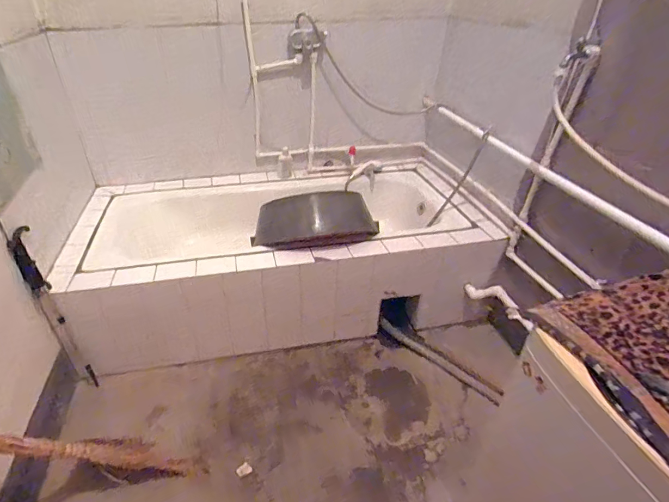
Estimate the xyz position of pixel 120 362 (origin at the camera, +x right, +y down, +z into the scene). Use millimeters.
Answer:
(-894, 464, 1543)

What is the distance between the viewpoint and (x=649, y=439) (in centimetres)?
60.8

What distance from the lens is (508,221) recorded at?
1.720m

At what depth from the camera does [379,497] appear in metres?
1.333

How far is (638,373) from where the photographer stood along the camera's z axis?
26.98 inches

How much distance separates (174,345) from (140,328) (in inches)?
6.10

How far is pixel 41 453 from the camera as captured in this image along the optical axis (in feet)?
3.334

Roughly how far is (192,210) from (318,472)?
1338 mm

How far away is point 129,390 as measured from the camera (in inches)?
62.20

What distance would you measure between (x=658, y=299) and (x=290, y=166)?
1.666 meters

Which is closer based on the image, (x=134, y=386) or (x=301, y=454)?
(x=301, y=454)

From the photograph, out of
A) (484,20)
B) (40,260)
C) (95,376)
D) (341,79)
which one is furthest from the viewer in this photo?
(341,79)

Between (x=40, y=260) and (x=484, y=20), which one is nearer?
(x=40, y=260)

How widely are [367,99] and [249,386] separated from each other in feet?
5.086

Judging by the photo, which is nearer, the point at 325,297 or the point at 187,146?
the point at 325,297

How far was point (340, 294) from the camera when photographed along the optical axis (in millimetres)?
1670

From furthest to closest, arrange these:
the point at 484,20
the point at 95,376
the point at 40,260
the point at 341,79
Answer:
the point at 341,79 → the point at 484,20 → the point at 95,376 → the point at 40,260

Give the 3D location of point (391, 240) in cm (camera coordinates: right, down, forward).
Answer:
(22.5, -4.3, 164.5)

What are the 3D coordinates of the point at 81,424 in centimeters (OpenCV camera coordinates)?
(-102.8, 70.4, 148.8)

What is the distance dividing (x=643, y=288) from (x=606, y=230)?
0.523 meters

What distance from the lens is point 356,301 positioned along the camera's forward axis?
67.14 inches

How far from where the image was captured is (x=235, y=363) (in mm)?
1663

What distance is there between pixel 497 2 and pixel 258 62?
105.1 centimetres
